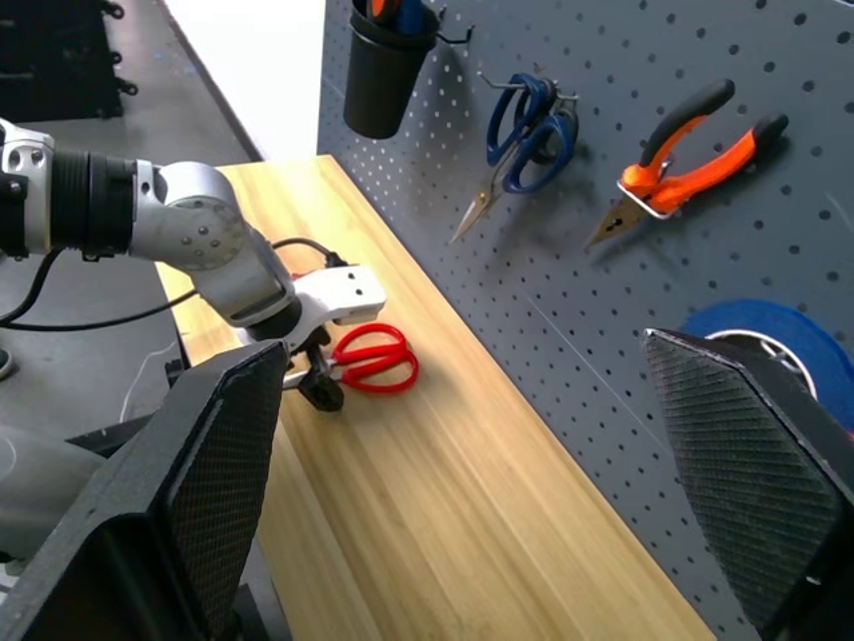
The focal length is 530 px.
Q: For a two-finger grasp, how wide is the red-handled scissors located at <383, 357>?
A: about 9.0 centimeters
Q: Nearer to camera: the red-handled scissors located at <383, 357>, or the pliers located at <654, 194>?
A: the pliers
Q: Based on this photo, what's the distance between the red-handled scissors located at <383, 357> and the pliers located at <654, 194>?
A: about 31.1 centimeters
